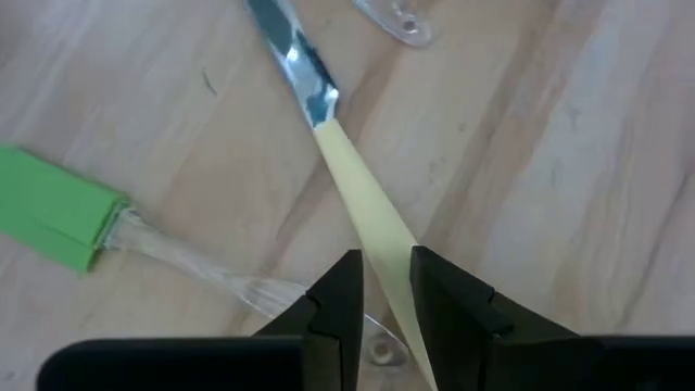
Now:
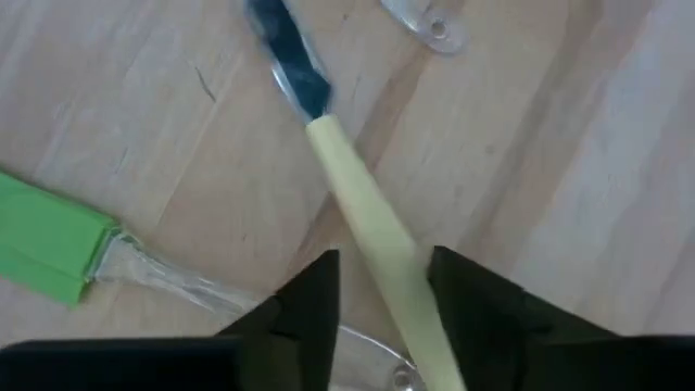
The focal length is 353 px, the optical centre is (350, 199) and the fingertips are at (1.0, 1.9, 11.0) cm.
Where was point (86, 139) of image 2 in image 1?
[106, 130]
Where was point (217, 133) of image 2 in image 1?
[217, 121]
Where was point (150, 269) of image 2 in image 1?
[152, 240]
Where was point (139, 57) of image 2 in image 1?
[156, 63]
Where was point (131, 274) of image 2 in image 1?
[136, 243]
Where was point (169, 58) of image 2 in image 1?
[181, 62]
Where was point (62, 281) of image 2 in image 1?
[74, 248]
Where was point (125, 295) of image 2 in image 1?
[129, 263]
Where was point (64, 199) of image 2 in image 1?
[80, 177]
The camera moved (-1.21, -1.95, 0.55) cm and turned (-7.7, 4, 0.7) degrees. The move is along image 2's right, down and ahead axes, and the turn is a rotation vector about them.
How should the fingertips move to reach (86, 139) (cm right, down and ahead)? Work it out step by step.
Same point in image 1: (106, 130)
Lens distortion: small
Without the rotation = (106, 130) rotated by (7.7, -4, -0.7) degrees = (56, 77)
Disparity in y = 77 - 139 = -62 px
Pixels from centre = 77 - 199 = -122 px
Depth = (focal length × move down - pixels from centre × move ahead) / disparity = (353 × (-1.95) - (-122) × 0.55) / (-62) = (-688.35 - (-67.1)) / (-62) = -621.25 / (-62) = 10.0 cm
Right of the camera = (x - centre x) × depth / focal length = (86 - 350) × 10.0 / 353 = -7.5 cm
Down from the camera = (y - centre y) × depth / focal length = (139 - 199) × 10.0 / 353 = -1.7 cm
From the fingertips = (right, down, depth) - fingertips = (-7.5, -1.7, 10.0) - (1.0, 1.9, 11.0) = (-8.5, -3.6, -1.0) cm
Between the fingers? no
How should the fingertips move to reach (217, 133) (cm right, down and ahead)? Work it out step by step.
Same point in image 1: (217, 121)
Lens distortion: small
Without the rotation = (217, 121) rotated by (7.7, -4, -0.7) degrees = (181, 68)
Disparity in y = 68 - 133 = -65 px
Pixels from centre = 68 - 199 = -131 px
Depth = (focal length × move down - pixels from centre × move ahead) / disparity = (353 × (-1.95) - (-131) × 0.55) / (-65) = (-688.35 - (-72.05)) / (-65) = -616.3 / (-65) = 9.5 cm
Right of the camera = (x - centre x) × depth / focal length = (217 - 350) × 9.5 / 353 = -3.6 cm
Down from the camera = (y - centre y) × depth / focal length = (133 - 199) × 9.5 / 353 = -1.8 cm
From the fingertips = (right, down, depth) - fingertips = (-3.6, -1.8, 9.5) - (1.0, 1.9, 11.0) = (-4.6, -3.7, -1.5) cm
Between the fingers? no
